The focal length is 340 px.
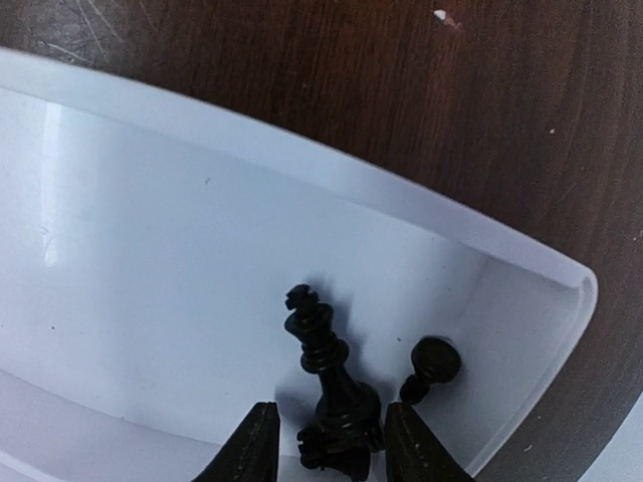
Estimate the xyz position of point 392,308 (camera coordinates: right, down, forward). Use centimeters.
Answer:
(1.9, 2.0, 9.5)

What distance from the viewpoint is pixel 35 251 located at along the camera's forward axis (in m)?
0.070

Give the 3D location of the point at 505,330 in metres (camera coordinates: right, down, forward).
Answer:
(0.050, 0.026, 0.084)

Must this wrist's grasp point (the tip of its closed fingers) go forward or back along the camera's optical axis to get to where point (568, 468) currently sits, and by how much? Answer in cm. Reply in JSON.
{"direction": "forward", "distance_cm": 10.2}

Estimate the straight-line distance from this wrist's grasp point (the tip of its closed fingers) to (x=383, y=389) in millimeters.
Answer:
22

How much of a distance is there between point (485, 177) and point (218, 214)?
76mm

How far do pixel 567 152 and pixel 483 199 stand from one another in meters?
0.041

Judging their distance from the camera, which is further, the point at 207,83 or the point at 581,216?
the point at 581,216

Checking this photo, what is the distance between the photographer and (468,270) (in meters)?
0.097

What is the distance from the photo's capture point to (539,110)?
0.090 meters

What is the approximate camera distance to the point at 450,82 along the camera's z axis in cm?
8.2

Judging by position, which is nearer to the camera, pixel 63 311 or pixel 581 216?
pixel 63 311

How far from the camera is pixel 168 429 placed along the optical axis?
3.75 inches

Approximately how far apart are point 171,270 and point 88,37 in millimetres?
65

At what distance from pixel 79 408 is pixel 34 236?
61 mm

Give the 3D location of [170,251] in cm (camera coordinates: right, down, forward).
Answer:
(-3.9, 0.3, 7.8)

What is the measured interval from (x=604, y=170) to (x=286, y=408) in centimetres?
14.8

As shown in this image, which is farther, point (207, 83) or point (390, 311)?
point (390, 311)

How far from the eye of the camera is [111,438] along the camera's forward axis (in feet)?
0.271

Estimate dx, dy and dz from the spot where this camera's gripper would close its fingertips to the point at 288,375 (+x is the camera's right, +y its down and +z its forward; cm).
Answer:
(-1.3, -1.4, 0.4)

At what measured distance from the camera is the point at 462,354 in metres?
0.096

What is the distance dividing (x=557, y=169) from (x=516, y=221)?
0.025 metres

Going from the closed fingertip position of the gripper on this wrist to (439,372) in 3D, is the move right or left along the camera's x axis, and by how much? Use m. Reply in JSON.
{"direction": "right", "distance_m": 0.032}

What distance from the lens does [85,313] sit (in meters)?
0.078

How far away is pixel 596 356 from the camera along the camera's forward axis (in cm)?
14.0
